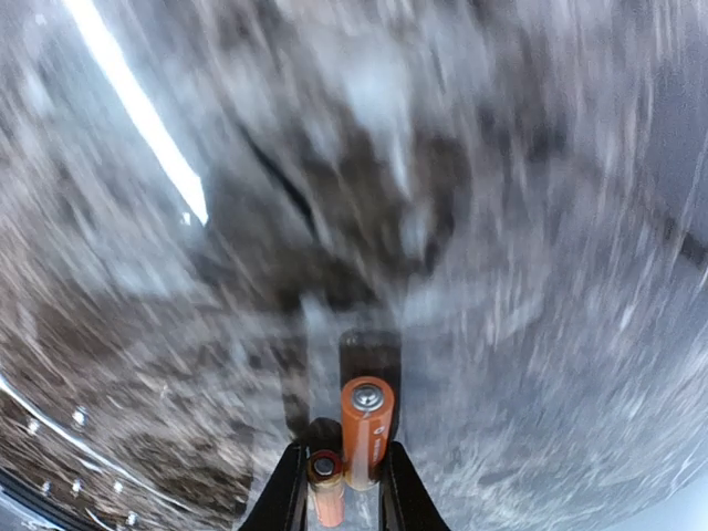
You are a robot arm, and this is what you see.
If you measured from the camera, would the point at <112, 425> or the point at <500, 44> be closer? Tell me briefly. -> The point at <500, 44>, by the look of it.
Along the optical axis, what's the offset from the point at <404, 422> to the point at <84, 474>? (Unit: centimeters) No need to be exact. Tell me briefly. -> Around 3 cm, I think.
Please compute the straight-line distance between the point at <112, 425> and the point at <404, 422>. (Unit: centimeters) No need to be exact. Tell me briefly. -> I get 8 cm.
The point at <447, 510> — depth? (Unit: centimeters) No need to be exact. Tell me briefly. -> It's roughly 13 cm from the lens.
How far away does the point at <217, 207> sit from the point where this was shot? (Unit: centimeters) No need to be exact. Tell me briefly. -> Its depth is about 5 cm.
